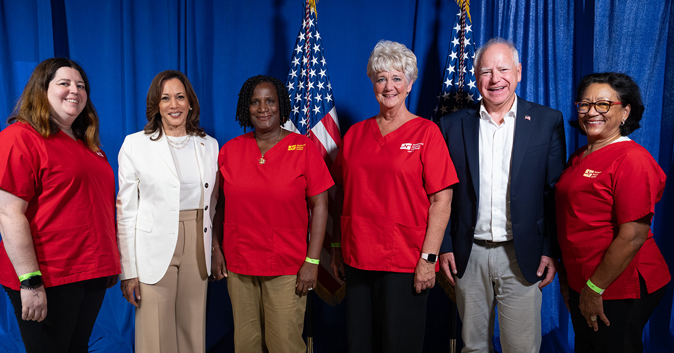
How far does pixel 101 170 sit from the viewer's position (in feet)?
6.13

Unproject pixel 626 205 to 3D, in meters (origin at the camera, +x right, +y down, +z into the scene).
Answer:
(1.09, 0.11, 1.55)

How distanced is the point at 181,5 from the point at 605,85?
107 inches

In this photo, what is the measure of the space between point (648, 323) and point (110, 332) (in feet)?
11.7

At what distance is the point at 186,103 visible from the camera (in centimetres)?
207

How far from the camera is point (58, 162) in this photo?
1.65 meters

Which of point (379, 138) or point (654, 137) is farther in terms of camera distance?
point (654, 137)

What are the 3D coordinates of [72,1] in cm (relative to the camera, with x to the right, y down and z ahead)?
(-187, -124, 290)

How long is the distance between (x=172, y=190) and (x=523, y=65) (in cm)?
239

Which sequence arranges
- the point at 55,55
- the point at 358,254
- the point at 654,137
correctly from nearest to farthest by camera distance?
the point at 358,254
the point at 654,137
the point at 55,55

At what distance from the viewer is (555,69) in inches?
108

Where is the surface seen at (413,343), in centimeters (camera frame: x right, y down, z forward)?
(35, 76, 187)

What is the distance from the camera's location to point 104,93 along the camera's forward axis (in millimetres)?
2961

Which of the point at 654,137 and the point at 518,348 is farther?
the point at 654,137

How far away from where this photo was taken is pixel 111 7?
292cm

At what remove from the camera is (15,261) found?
155cm

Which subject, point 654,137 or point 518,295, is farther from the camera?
point 654,137

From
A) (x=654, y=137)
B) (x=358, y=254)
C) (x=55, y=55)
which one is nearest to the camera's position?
(x=358, y=254)

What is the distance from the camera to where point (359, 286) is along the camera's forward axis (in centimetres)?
196

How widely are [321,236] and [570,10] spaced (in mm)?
2221

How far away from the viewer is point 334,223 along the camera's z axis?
7.04ft

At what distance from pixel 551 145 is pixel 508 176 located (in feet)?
0.81

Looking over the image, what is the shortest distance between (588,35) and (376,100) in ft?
4.66
